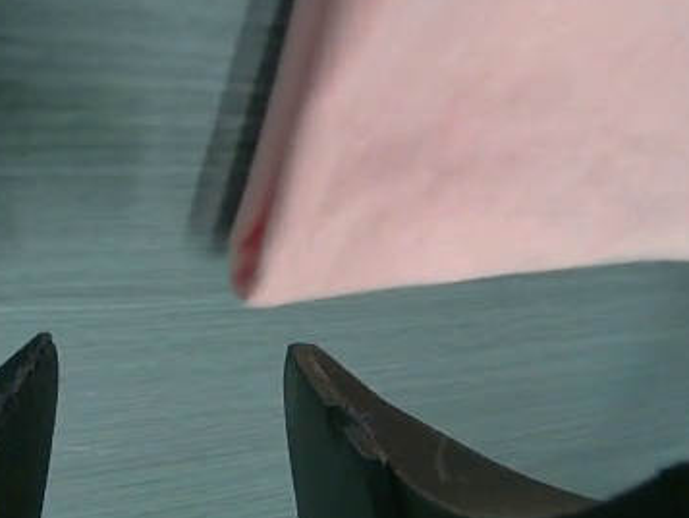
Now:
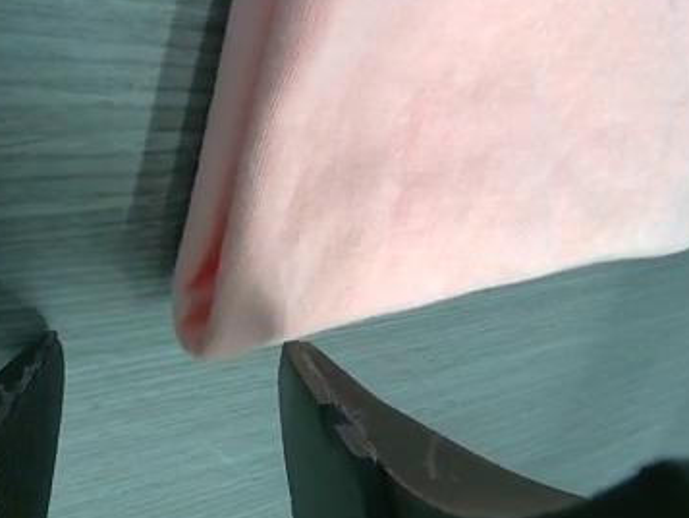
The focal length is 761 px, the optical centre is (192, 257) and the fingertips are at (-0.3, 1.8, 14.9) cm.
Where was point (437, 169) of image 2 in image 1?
[469, 161]
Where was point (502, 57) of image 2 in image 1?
[540, 66]
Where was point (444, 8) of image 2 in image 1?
[482, 23]
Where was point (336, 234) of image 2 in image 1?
[370, 211]
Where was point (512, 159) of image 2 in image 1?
[546, 157]
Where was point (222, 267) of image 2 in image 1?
[269, 230]
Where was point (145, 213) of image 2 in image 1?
[212, 180]
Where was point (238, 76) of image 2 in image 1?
[293, 70]
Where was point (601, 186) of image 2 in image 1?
[639, 189]
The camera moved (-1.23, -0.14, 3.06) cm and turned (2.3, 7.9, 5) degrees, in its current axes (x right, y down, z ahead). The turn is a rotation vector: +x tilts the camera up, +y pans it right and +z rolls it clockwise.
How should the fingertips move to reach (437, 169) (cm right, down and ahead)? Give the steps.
Same point in image 1: (469, 161)
Lens distortion: small
With the camera's turn undone = (469, 161) rotated by (-2.3, -7.9, -5) degrees = (347, 177)
Shift in x = 347 - 437 = -90 px
Pixels from centre = 347 - 192 = 155 px
Depth = (focal length × move right - pixels from centre × move ahead) / shift = (761 × (-1.23) - 155 × 3.06) / (-90) = (-936.03 - 474.3) / (-90) = -1410.33 / (-90) = 15.7 cm
Right of the camera = (x - centre x) × depth / focal length = (437 - 192) × 15.7 / 761 = 5.1 cm
Down from the camera = (y - centre y) × depth / focal length = (169 - 257) × 15.7 / 761 = -1.8 cm
Offset = (right, down, depth) - fingertips = (5.1, -1.8, 15.7) - (-0.3, 1.8, 14.9) = (5.4, -3.6, 0.8) cm
Between the fingers? no
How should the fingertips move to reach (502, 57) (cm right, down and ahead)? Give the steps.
Same point in image 1: (540, 66)
Lens distortion: small
With the camera's turn undone = (540, 66) rotated by (-2.3, -7.9, -5) degrees = (402, 83)
Shift in x = 402 - 502 = -100 px
Pixels from centre = 402 - 192 = 210 px
Depth = (focal length × move right - pixels from centre × move ahead) / shift = (761 × (-1.23) - 210 × 3.06) / (-100) = (-936.03 - 642.6) / (-100) = -1578.63 / (-100) = 15.8 cm
Right of the camera = (x - centre x) × depth / focal length = (502 - 192) × 15.8 / 761 = 6.4 cm
Down from the camera = (y - centre y) × depth / focal length = (57 - 257) × 15.8 / 761 = -4.2 cm
Offset = (right, down, depth) - fingertips = (6.4, -4.2, 15.8) - (-0.3, 1.8, 14.9) = (6.7, -6.0, 0.9) cm
Between the fingers? no
